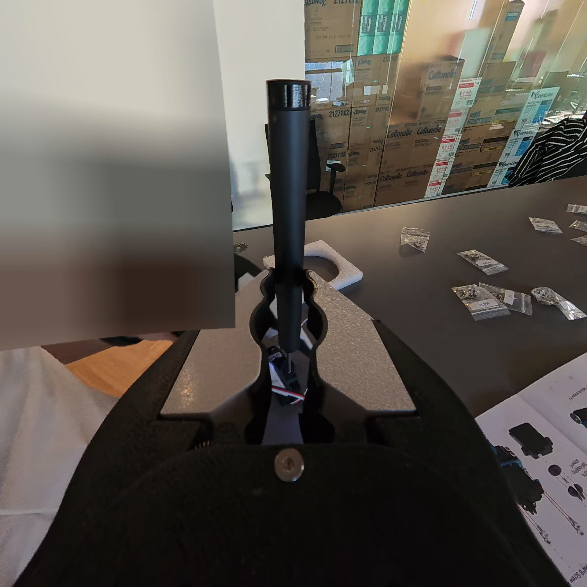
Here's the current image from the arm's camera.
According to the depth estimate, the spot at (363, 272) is 395 mm from the camera.
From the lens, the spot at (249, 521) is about 43 mm away.
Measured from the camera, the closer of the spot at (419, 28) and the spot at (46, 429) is the spot at (46, 429).
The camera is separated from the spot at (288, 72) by 1904 mm.
